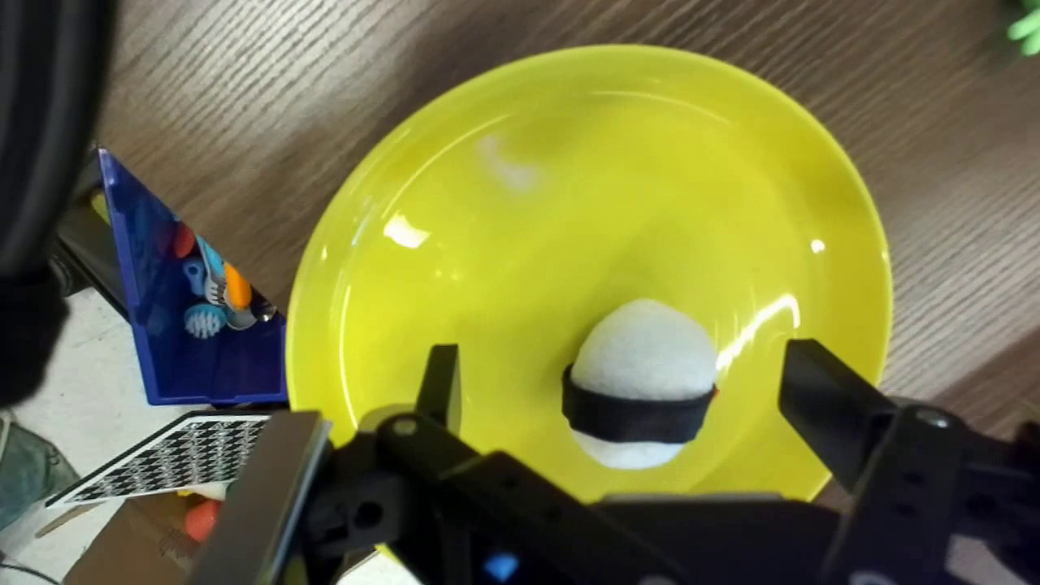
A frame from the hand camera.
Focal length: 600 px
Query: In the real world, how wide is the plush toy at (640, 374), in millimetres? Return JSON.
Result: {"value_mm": 41}
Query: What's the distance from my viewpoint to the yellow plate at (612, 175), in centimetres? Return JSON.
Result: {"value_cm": 17.7}
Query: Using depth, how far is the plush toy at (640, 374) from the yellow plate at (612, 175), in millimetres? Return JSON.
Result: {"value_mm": 59}
